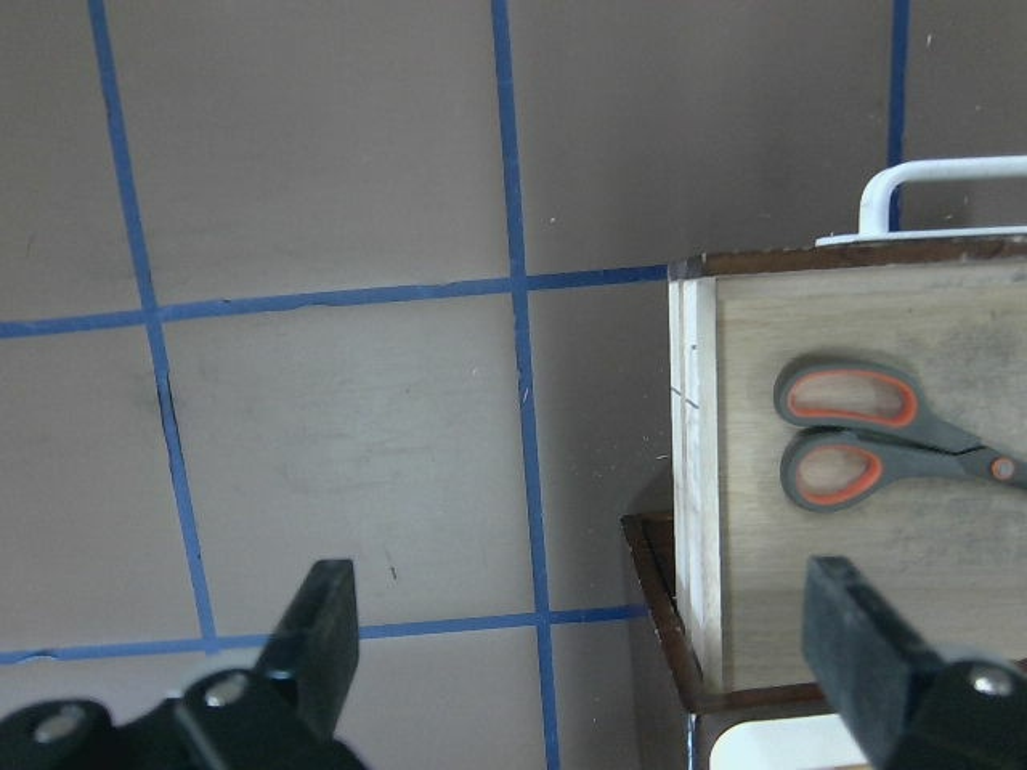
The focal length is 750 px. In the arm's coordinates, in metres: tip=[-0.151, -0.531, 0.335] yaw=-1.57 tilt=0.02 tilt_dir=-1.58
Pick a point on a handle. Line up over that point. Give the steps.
Handle: at (1003, 167)
Spot straight below the gripper: (543, 336)
Gap right in the image ≈ 0.210 m
Gap up in the image ≈ 0.095 m
Image right, in the arm's axes = (cos(yaw), sin(yaw)) = (cos(-1.57), sin(-1.57)) = (0.001, -1.000)
Image up, in the arm's axes = (-sin(yaw), cos(yaw)) = (1.000, 0.001)
Move = gap right × image right + gap up × image up = 0.210 × (0.001, -1.000) + 0.095 × (1.000, 0.001) = (0.095, -0.210) m
New position = tip + move = (-0.151, -0.531) + (0.095, -0.210) = (-0.056, -0.741) m
Length of the move = √(0.095² + (-0.210)²) = 0.230 m
Lined up already (within 0.02 m)? 0.230 ≥ 0.02, so no
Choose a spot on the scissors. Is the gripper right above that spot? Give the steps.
Scissors: at (872, 433)
Spot straight below the gripper: (543, 336)
Gap right in the image ≈ 0.162 m
Gap up in the image ≈ -0.034 m
Image right, in the arm's axes = (cos(yaw), sin(yaw)) = (cos(-1.57), sin(-1.57)) = (0.001, -1.000)
Image up, in the arm's axes = (-sin(yaw), cos(yaw)) = (1.000, 0.001)
Move = gap right × image right + gap up × image up = 0.162 × (0.001, -1.000) + (-0.034) × (1.000, 0.001) = (-0.034, -0.162) m
New position = tip + move = (-0.151, -0.531) + (-0.034, -0.162) = (-0.185, -0.693) m
Length of the move = √((-0.034)² + (-0.162)²) = 0.166 m
Lined up (within 0.02 m)? 0.166 ≥ 0.02, so no
